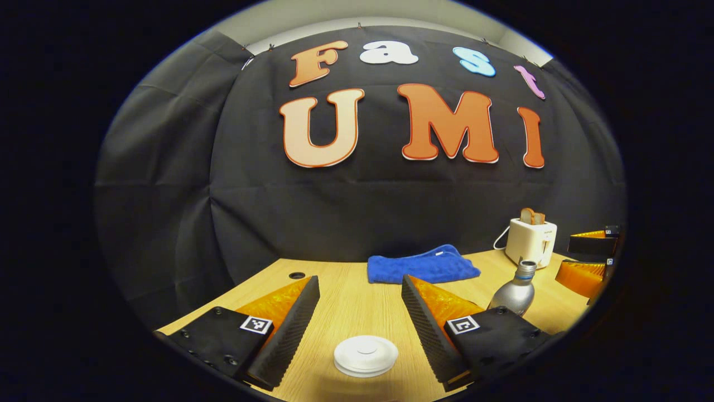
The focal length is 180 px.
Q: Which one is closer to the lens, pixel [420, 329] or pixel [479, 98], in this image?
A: pixel [420, 329]
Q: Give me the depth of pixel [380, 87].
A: approximately 0.511m
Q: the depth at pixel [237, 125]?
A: approximately 0.562m
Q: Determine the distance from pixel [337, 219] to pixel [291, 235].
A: approximately 0.203m
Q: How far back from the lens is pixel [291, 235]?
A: approximately 0.647m
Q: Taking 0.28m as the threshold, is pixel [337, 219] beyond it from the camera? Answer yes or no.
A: yes
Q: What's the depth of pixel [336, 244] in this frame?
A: approximately 0.646m
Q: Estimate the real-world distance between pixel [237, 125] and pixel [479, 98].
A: approximately 0.993m
